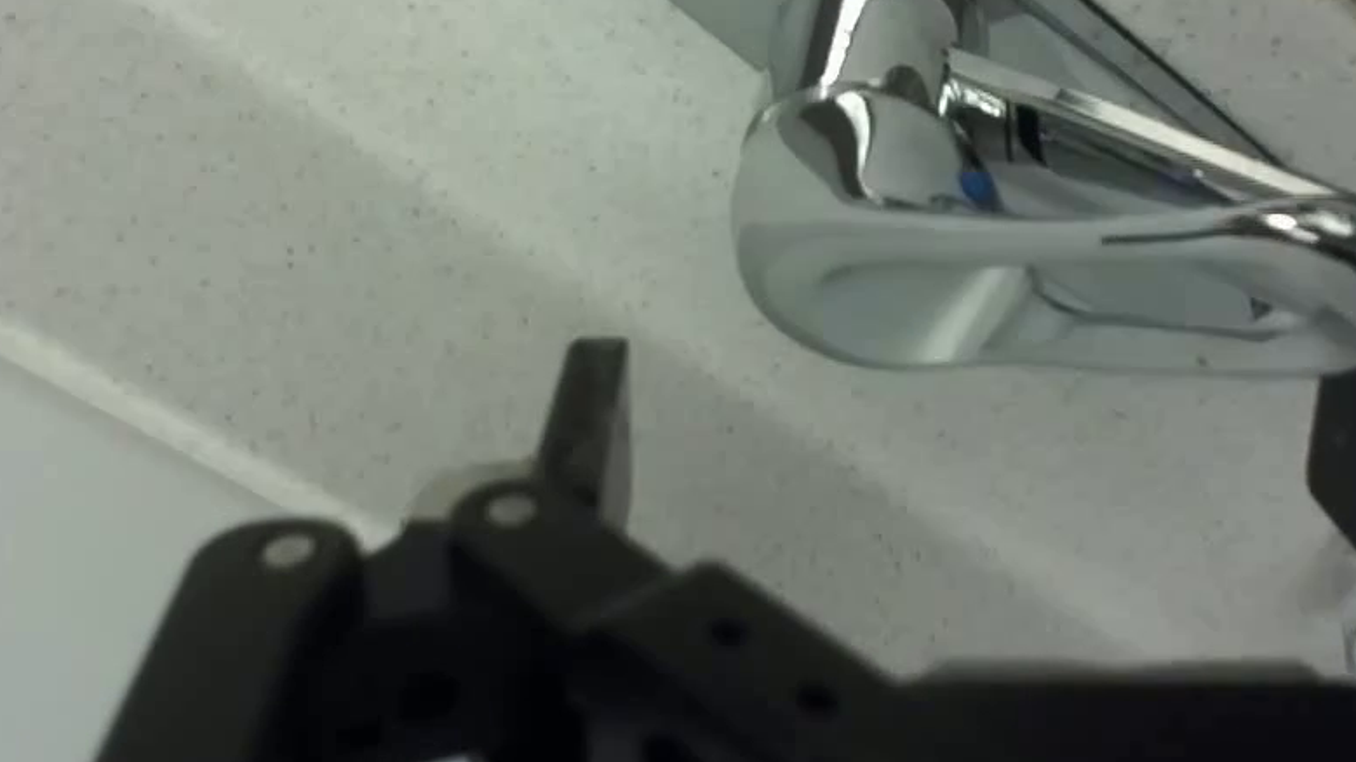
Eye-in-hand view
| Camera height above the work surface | 25.0 cm |
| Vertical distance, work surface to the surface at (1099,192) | 6.6 cm |
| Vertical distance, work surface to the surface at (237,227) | 4.8 cm |
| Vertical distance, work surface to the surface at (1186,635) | 0.0 cm |
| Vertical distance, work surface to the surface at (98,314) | 8.9 cm |
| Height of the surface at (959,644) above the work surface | 3.5 cm |
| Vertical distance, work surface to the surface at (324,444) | 9.0 cm |
